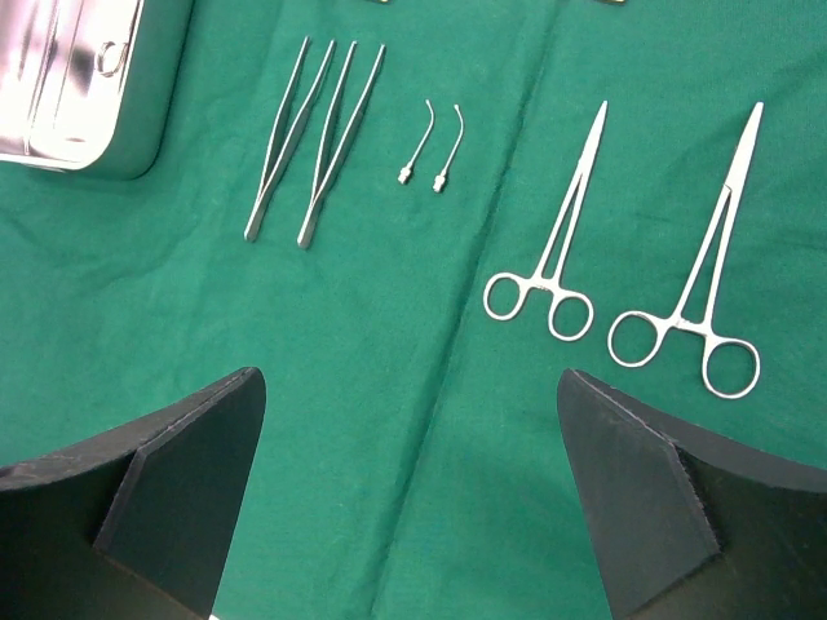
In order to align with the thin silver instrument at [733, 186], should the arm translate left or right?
Right.
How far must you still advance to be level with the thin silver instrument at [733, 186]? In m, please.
0.118 meters.
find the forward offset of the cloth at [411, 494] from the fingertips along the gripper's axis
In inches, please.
0.8 inches.
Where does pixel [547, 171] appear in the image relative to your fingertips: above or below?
Above.
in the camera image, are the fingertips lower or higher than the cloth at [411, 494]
Higher.
